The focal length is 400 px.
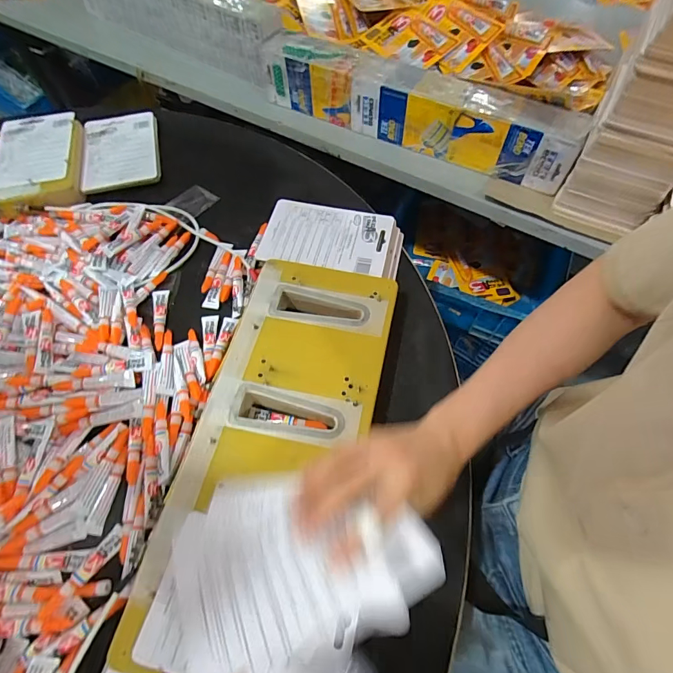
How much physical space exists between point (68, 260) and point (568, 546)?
2.070 ft

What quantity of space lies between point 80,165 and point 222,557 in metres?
0.642

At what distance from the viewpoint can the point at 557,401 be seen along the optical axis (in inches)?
14.58

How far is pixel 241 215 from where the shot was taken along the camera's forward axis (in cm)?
61.0

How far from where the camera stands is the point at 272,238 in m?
0.530

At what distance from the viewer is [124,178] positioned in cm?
62.3

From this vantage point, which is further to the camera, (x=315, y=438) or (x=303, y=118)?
(x=303, y=118)

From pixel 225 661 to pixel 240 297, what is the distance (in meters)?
0.362

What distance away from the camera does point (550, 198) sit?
1.953 feet

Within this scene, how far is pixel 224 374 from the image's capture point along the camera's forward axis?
0.424 metres

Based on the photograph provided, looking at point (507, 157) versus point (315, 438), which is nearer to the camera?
point (315, 438)

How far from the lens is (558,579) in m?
0.255

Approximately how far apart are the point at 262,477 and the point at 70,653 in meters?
0.209

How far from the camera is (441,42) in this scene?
72.3 cm

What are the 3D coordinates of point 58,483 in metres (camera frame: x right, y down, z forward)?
(-0.277, 0.147, 0.404)

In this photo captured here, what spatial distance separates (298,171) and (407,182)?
0.175m

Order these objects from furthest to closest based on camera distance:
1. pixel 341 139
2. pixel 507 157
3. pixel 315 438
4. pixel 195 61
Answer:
pixel 195 61
pixel 341 139
pixel 507 157
pixel 315 438

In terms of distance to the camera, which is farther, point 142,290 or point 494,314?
point 494,314

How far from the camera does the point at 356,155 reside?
0.652m

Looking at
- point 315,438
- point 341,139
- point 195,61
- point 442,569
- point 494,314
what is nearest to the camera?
point 442,569

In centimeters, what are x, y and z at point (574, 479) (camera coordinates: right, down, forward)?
(14.8, 8.9, 25.2)

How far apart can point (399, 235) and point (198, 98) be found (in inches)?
20.91

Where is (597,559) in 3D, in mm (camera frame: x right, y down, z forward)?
(141, 121, 219)
